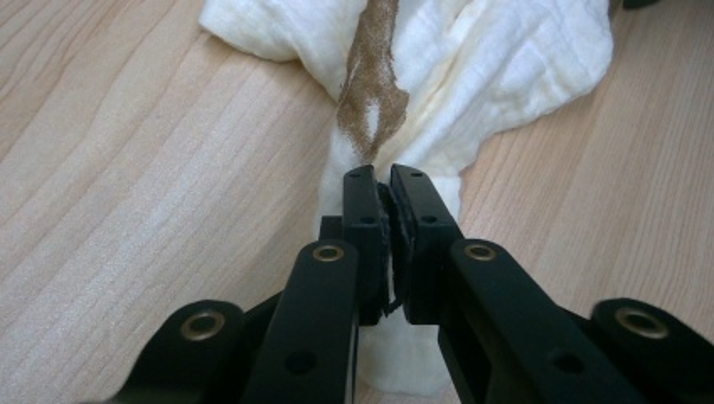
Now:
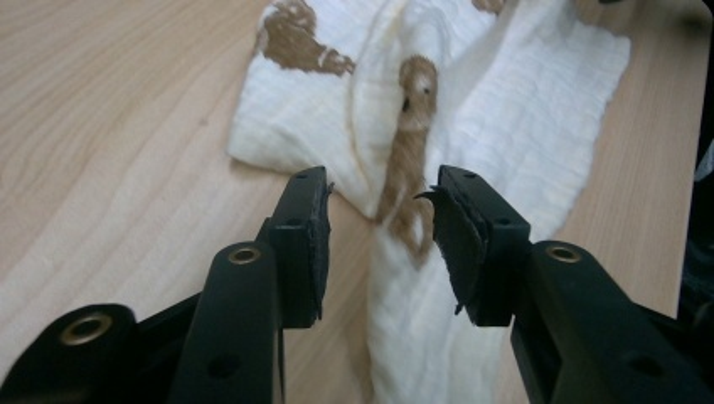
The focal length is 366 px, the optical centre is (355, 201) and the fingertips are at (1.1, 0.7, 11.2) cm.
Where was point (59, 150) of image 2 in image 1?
[29, 55]
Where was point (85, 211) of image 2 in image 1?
[62, 128]
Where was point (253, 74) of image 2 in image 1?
out of view
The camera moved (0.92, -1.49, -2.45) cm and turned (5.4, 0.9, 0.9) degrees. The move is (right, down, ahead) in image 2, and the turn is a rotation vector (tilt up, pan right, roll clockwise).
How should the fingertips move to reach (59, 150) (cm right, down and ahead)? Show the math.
In image 1: (29, 55)
Lens distortion: small
Corrected for the turn = (29, 55) rotated by (-5.4, -0.9, -0.9) degrees = (27, 97)
Shift in y = 97 - 150 = -53 px
Pixels from centre = 97 - 201 = -104 px
Depth = (focal length * move down - pixels from centre * move ahead) / shift = (366 * (-1.49) - (-104) * (-2.45)) / (-53) = (-545.34 - 254.8) / (-53) = -800.14 / (-53) = 15.1 cm
Right of the camera = (x - centre x) * depth / focal length = (59 - 355) * 15.1 / 366 = -12.2 cm
Down from the camera = (y - centre y) * depth / focal length = (150 - 201) * 15.1 / 366 = -2.1 cm
From the fingertips = (right, down, depth) - fingertips = (-12.2, -2.1, 15.1) - (1.1, 0.7, 11.2) = (-13.3, -2.8, 3.9) cm
Would closing now pinch that exact spot? no
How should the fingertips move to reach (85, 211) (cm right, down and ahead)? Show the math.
In image 1: (62, 128)
Lens distortion: small
Corrected for the turn = (62, 128) rotated by (-5.4, -0.9, -0.9) degrees = (56, 167)
Shift in y = 167 - 211 = -44 px
Pixels from centre = 167 - 201 = -34 px
Depth = (focal length * move down - pixels from centre * move ahead) / shift = (366 * (-1.49) - (-34) * (-2.45)) / (-44) = (-545.34 - 83.3) / (-44) = -628.64 / (-44) = 14.3 cm
Right of the camera: about -10.7 cm
Down from the camera: about 0.4 cm
From the fingertips = (right, down, depth) - fingertips = (-10.7, 0.4, 14.3) - (1.1, 0.7, 11.2) = (-11.8, -0.3, 3.1) cm
Would closing now pinch that exact spot? no
